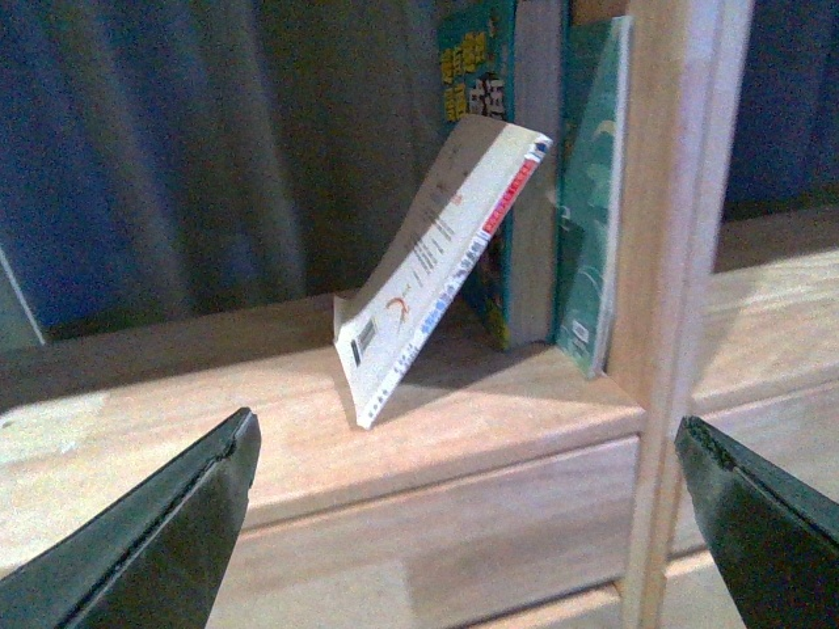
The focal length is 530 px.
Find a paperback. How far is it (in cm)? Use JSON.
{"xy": [438, 262], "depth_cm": 32.6}
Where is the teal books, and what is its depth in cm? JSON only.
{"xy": [590, 235], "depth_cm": 33.5}
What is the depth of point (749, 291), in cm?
47.2
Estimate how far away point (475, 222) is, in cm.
30.0
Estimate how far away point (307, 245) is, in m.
0.607
